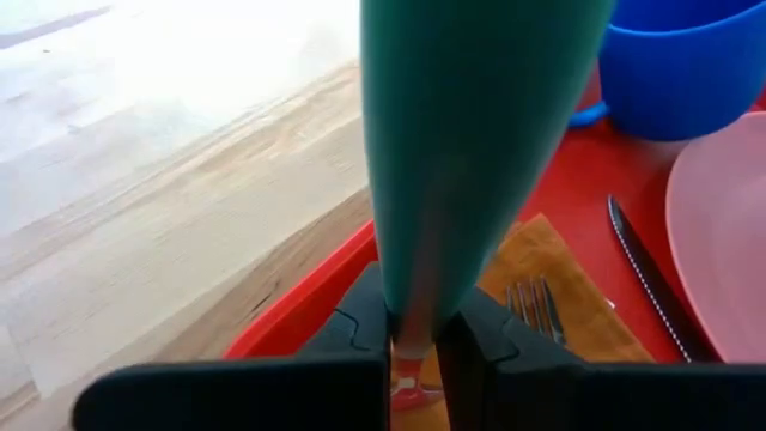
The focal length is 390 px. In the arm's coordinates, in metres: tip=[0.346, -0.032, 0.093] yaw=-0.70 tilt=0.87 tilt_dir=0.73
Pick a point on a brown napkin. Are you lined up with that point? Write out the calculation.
Brown napkin: at (533, 255)
Spot straight below the gripper: (421, 286)
Offset right in the picture ≈ 0.075 m
Offset up in the picture ≈ 0.042 m
Picture right, in the arm's axes = (cos(yaw), sin(yaw)) = (cos(-0.70), sin(-0.70)) = (0.765, -0.644)
Picture up, in the arm's axes = (-sin(yaw), cos(yaw)) = (0.644, 0.765)
Move = offset right × picture right + offset up × picture up = 0.075 × (0.765, -0.644) + 0.042 × (0.644, 0.765) = (0.084, -0.016) m
Goal = tip + move = (0.346, -0.032) + (0.084, -0.016) = (0.430, -0.048) m
Distance to move = √(0.084² + (-0.016)²) = 0.086 m
Lined up (within 0.02 m)? 0.086 ≥ 0.02, so no
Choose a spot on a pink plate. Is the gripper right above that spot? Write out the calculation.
Pink plate: at (716, 187)
Spot straight below the gripper: (421, 286)
Offset right in the picture ≈ 0.222 m
Offset up in the picture ≈ 0.103 m
Picture right, in the arm's axes = (cos(yaw), sin(yaw)) = (cos(-0.70), sin(-0.70)) = (0.765, -0.644)
Picture up, in the arm's axes = (-sin(yaw), cos(yaw)) = (0.644, 0.765)
Move = offset right × picture right + offset up × picture up = 0.222 × (0.765, -0.644) + 0.103 × (0.644, 0.765) = (0.236, -0.064) m
Goal = tip + move = (0.346, -0.032) + (0.236, -0.064) = (0.582, -0.096) m
Distance to move = √(0.236² + (-0.064)²) = 0.245 m
Lined up (within 0.02 m)? 0.245 ≥ 0.02, so no
